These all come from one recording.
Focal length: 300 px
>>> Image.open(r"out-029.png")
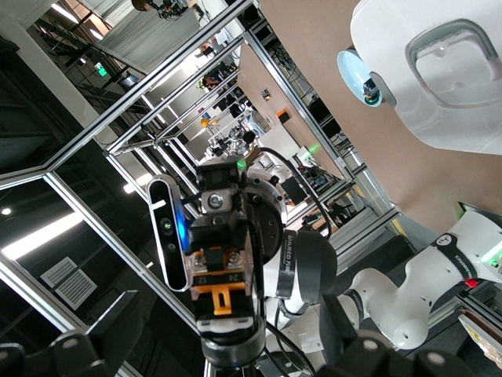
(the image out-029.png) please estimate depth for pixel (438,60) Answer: 32.6cm
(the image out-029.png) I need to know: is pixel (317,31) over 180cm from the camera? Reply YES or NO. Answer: NO
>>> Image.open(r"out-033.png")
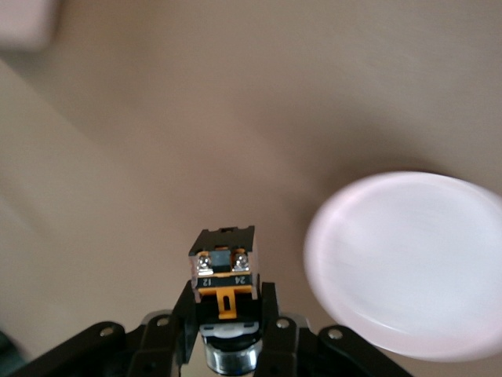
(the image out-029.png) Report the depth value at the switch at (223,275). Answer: 17.9cm
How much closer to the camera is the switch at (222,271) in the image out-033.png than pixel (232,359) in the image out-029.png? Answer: 5.3cm
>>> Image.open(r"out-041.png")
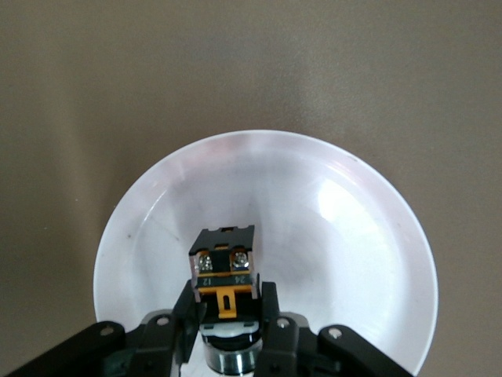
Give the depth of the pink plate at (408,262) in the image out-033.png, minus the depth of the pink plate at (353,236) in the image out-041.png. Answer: 12.3cm
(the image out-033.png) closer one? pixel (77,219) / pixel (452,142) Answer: pixel (452,142)
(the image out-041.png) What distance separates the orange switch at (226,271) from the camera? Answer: 13.3cm
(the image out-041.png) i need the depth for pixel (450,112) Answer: 15.9cm
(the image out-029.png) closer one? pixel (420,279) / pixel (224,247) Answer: pixel (224,247)
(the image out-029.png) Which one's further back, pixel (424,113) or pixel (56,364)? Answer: pixel (424,113)
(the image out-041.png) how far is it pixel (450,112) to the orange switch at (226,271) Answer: 14.1cm
